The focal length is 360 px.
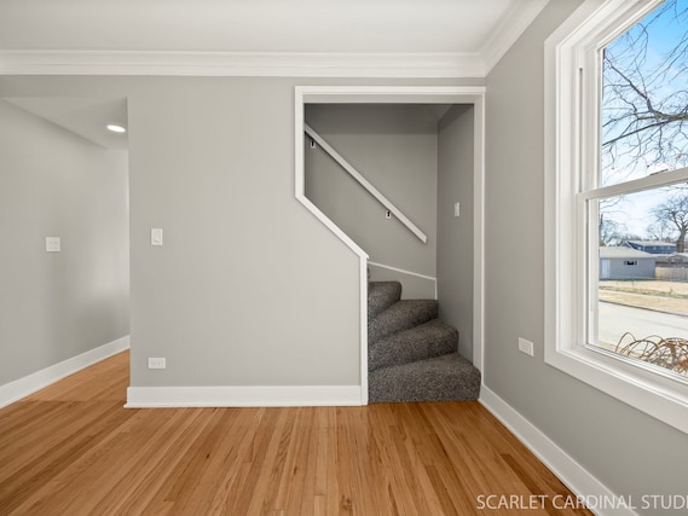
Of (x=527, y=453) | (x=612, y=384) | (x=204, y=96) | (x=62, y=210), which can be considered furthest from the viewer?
(x=62, y=210)

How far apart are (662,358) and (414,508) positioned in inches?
46.3

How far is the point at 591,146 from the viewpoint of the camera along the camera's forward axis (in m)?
1.75

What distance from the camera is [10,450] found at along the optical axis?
2.02 meters

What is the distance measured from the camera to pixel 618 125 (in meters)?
1.62

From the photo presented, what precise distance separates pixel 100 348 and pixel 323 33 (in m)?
3.59

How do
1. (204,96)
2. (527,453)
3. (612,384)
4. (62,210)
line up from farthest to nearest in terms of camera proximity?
(62,210)
(204,96)
(527,453)
(612,384)

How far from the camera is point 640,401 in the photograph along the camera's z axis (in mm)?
1360

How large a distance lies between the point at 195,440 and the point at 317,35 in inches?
104

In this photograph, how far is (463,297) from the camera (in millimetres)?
3004

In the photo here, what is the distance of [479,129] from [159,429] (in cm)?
299

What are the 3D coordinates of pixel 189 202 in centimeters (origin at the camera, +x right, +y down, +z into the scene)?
(-113, -41, 261)

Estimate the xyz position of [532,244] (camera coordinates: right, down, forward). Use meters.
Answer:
(1.06, -0.08, 2.05)

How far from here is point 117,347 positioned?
3.93 m

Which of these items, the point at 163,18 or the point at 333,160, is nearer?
the point at 163,18

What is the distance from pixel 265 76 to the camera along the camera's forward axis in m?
2.63

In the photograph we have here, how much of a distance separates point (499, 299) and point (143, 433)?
7.96 feet

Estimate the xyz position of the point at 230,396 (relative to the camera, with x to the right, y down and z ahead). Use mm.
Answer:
(-825, 1007, 2609)

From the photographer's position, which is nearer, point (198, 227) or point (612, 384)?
point (612, 384)

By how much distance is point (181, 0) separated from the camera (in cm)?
201

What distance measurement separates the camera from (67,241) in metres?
3.19

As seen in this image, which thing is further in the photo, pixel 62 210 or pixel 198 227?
pixel 62 210

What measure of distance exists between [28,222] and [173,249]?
4.14 feet
